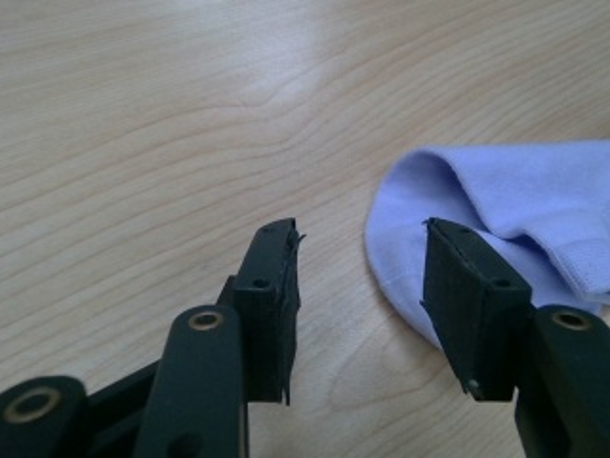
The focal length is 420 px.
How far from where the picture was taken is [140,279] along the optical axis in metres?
0.137

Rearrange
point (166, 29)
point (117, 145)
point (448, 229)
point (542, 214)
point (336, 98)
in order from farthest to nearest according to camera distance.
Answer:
point (166, 29) → point (336, 98) → point (117, 145) → point (542, 214) → point (448, 229)

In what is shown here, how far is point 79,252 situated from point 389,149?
0.122 meters

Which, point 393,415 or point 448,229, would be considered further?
point 393,415

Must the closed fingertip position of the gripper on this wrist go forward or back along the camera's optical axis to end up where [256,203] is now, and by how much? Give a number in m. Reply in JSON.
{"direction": "forward", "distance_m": 0.043}

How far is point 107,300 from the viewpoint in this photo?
132 mm

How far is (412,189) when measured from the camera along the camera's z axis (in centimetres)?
15.3

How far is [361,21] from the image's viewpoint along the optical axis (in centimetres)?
22.2

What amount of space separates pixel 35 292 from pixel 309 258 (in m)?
0.088

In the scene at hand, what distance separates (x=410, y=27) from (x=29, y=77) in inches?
7.38

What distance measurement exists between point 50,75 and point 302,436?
186 mm

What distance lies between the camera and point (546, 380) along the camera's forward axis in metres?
0.061

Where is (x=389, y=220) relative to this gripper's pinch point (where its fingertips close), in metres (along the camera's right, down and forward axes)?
(0.017, -0.005, 0.036)

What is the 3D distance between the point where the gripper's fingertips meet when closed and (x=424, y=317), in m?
0.037

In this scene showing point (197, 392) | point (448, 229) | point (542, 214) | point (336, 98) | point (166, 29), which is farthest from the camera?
point (166, 29)

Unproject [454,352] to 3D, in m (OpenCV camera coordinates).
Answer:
(0.031, 0.025, 0.084)

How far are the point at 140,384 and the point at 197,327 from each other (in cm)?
1.3

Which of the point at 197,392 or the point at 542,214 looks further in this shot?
the point at 542,214

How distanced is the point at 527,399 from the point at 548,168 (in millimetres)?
108

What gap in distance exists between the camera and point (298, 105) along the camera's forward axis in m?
0.184

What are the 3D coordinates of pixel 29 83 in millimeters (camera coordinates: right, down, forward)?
(-121, -64, 185)

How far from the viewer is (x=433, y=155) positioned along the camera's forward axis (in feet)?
0.470

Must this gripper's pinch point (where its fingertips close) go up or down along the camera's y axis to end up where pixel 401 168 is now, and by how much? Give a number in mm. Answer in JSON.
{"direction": "up", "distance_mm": 24}

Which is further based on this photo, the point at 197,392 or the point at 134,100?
the point at 134,100

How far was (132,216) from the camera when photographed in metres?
0.149

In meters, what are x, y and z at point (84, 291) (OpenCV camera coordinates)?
(-0.070, 0.020, 0.134)

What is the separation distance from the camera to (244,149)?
0.553ft
